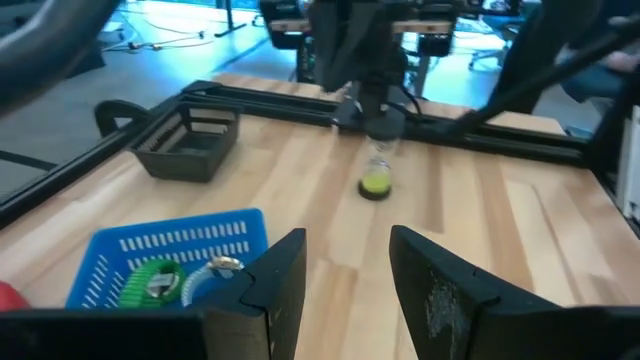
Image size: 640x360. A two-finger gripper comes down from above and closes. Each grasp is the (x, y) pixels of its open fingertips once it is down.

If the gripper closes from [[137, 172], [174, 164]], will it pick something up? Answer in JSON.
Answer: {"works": false, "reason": "slips"}

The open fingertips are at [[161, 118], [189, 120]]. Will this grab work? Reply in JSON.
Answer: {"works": false, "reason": "off_balance"}

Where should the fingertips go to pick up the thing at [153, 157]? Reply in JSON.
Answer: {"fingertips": [[215, 140], [249, 142]]}

